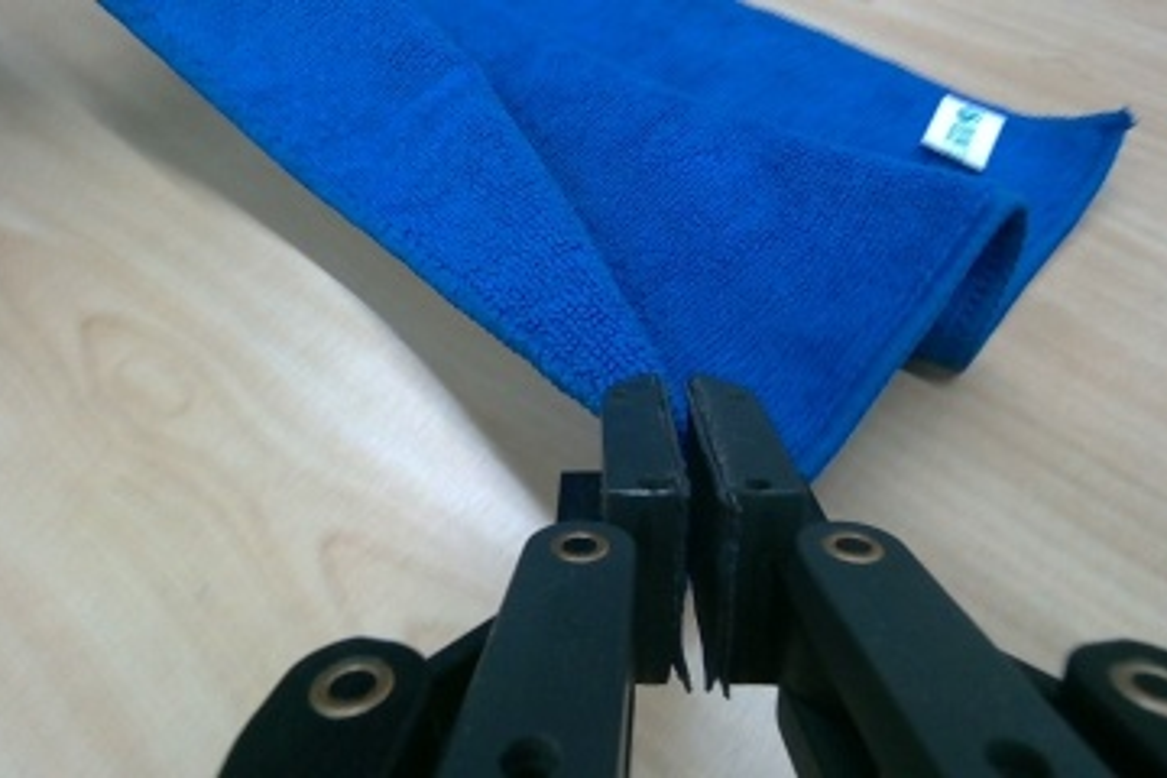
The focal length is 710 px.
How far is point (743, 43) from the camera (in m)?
0.255
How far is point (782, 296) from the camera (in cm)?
18.5
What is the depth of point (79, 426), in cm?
16.9
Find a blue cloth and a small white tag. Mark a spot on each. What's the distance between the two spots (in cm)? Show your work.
Blue cloth: pixel (640, 170), depth ≈ 21.4 cm
Small white tag: pixel (964, 128), depth ≈ 22.4 cm
Gap in the image plane ≈ 10.6 cm
Depth gap = 22.4 - 21.4 = 1.0 cm
Total distance = sqrt(gap in the image plane^2 + depth gap^2) = sqrt(10.6^2 + 1.0^2) = 10.6 cm
